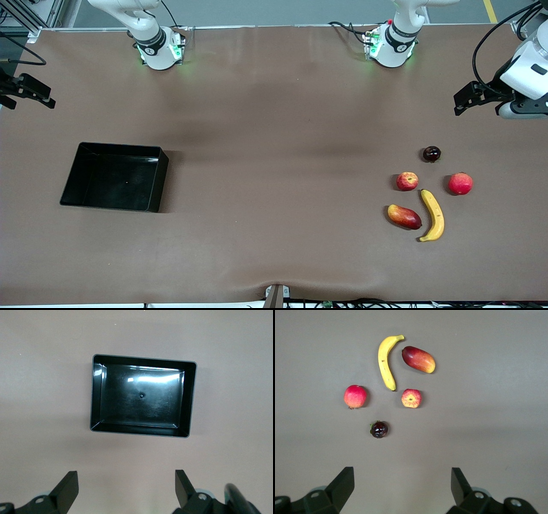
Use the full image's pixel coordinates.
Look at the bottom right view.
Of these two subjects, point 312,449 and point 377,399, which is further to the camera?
point 312,449

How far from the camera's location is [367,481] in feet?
2.169

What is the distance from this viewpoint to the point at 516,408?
58.7 centimetres

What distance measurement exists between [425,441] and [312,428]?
441 millimetres

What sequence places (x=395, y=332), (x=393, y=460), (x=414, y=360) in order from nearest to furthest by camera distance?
1. (x=414, y=360)
2. (x=395, y=332)
3. (x=393, y=460)

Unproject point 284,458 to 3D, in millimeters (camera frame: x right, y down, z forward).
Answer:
(-521, 180, 663)

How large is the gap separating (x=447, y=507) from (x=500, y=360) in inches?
23.31

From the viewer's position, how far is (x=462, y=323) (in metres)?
0.559

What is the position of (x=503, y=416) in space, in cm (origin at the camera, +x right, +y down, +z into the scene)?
(32.7, 0.8, 59.4)

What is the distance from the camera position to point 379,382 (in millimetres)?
605

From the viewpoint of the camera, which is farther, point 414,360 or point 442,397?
point 442,397

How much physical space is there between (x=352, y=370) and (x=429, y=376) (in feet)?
0.922

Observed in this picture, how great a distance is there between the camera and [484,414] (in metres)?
0.598

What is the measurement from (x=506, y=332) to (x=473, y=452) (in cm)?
43.8

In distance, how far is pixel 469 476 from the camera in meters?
0.634

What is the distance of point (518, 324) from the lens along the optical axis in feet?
1.803

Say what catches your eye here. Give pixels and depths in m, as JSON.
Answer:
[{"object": "fruit", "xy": [379, 430], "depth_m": 0.579}, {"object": "apple", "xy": [411, 397], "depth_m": 0.543}, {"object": "banana", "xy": [385, 360], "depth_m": 0.558}]

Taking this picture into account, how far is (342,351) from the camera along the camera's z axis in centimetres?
59.5
